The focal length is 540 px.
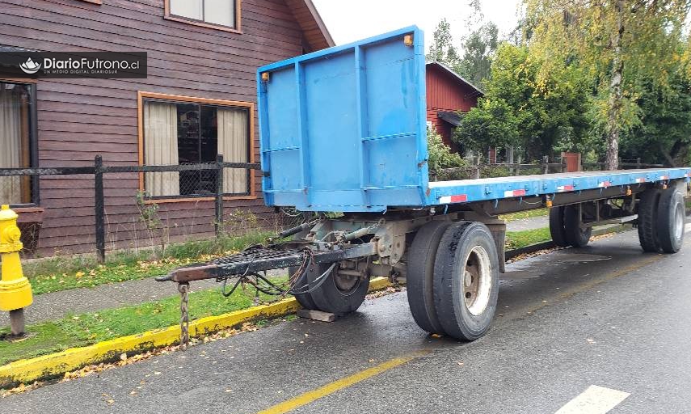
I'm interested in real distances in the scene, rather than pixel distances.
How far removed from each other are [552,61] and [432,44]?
36.6 m

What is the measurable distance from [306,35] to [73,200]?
21.1 ft

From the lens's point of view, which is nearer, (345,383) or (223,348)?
(345,383)

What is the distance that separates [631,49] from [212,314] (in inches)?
578

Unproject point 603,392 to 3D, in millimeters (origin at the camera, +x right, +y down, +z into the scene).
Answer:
(1921, 1382, 4027)

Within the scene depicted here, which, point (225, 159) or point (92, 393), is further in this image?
point (225, 159)

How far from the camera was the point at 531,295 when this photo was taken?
717 centimetres

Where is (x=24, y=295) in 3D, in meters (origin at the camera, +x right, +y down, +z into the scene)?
(-3.09, 0.85, 5.21)

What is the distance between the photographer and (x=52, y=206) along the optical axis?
9200 millimetres

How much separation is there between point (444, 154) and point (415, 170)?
13.6 meters

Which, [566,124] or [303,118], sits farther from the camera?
[566,124]

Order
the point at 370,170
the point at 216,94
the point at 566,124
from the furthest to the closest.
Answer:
the point at 566,124
the point at 216,94
the point at 370,170

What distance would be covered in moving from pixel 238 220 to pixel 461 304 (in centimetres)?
707

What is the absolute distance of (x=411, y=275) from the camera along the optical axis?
5125 mm

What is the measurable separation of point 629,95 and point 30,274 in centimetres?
1721

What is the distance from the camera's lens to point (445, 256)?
16.7ft

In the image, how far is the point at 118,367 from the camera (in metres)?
4.86

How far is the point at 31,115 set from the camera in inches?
354

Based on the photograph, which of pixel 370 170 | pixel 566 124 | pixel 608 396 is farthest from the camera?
pixel 566 124

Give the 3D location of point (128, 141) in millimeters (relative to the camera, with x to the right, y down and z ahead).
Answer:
(-4092, -1224, 10201)

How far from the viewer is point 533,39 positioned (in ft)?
55.7

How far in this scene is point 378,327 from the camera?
5839mm

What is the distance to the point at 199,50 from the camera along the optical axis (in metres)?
11.2
